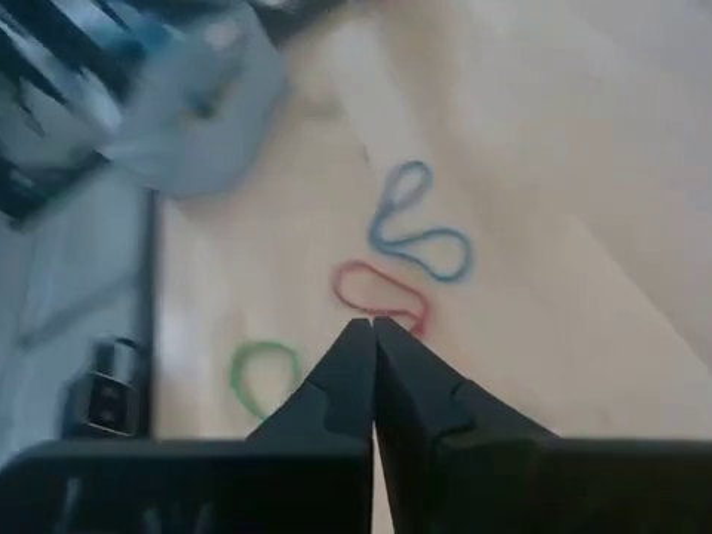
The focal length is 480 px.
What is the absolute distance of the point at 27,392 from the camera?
178.5 cm

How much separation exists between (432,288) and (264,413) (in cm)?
13.6

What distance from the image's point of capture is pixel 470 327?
0.921 feet

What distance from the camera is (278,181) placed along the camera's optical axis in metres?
0.449

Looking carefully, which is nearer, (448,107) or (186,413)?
(186,413)

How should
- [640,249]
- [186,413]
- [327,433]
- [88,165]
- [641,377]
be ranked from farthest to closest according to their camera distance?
[88,165] > [186,413] > [640,249] > [641,377] > [327,433]

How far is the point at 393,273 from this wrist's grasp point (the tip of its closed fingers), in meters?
0.219

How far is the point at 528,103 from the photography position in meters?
0.353

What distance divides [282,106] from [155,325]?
267mm

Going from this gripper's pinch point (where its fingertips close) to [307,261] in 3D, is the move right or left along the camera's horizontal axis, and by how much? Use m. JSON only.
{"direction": "left", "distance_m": 0.042}

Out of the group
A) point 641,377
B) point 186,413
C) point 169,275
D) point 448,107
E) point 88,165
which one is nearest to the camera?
point 641,377

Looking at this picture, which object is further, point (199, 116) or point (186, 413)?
point (199, 116)

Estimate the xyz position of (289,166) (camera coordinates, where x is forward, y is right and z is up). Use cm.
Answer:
(45.1, -6.3, 9.4)

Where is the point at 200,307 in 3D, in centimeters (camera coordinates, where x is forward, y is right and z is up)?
(40.3, -13.2, -3.5)

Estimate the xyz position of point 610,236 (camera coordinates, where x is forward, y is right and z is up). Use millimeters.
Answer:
(271, 139, 17)

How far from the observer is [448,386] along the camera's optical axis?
2.89 inches

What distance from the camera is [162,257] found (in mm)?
475

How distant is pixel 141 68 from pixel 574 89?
497 millimetres

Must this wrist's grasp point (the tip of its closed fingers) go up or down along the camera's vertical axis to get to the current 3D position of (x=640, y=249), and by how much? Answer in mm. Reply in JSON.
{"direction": "up", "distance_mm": 27}

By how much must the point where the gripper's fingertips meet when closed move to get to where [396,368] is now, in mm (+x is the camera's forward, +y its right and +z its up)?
(-30, 3, 2)

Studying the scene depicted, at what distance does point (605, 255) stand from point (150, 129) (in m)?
0.469

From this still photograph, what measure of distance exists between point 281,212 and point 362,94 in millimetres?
142

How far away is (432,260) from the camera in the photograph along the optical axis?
0.318 meters

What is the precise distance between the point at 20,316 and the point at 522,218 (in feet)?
8.302

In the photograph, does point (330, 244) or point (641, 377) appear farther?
point (330, 244)

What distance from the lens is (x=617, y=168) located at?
29.1cm

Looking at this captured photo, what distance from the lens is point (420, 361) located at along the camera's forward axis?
0.269ft
